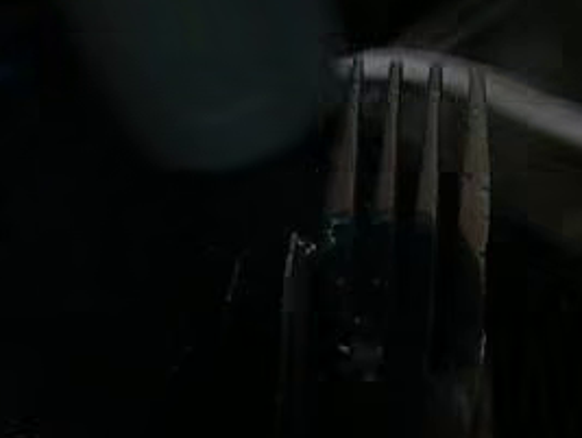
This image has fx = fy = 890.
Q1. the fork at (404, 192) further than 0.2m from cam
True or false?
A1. false

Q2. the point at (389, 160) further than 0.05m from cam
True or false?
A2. true

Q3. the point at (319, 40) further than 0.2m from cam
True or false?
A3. true

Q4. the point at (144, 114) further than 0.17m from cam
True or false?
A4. true

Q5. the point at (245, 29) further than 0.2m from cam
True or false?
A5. true

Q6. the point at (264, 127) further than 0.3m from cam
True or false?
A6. true

